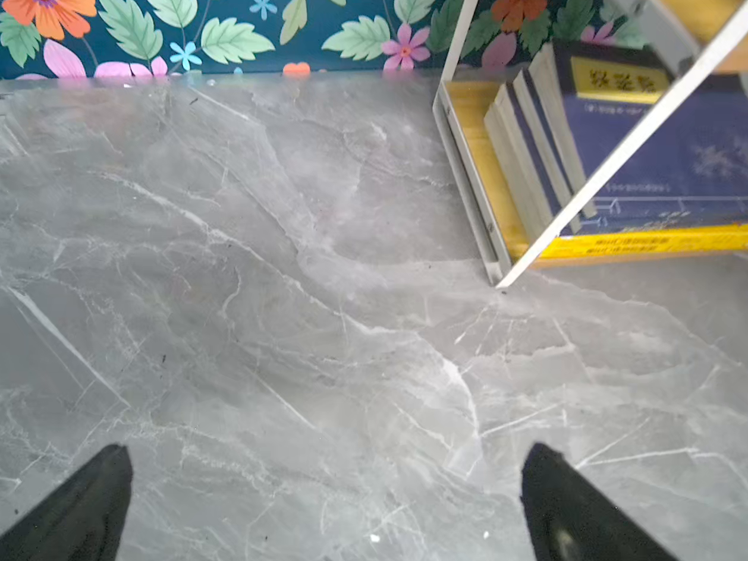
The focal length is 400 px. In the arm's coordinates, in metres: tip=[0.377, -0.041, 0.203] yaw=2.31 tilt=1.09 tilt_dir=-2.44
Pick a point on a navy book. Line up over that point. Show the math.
Navy book: at (710, 172)
Where the gripper would land: (305, 517)
Offset right in the picture: about 0.285 m
Offset up in the picture: about 0.188 m
Picture right, in the arm's axes = (cos(yaw), sin(yaw)) = (cos(2.31), sin(2.31)) = (-0.674, 0.739)
Picture up, in the arm's axes = (-sin(yaw), cos(yaw)) = (-0.739, -0.674)
Move = offset right * picture right + offset up * picture up = 0.285 * (-0.674, 0.739) + 0.188 * (-0.739, -0.674) = (-0.331, 0.084) m
New position = tip + move = (0.377, -0.041) + (-0.331, 0.084) = (0.046, 0.043) m
Length of the move = sqrt((-0.331)^2 + 0.084^2) = 0.341 m
Lined up before the move (within 0.02 m)? 0.341 >= 0.02, so no
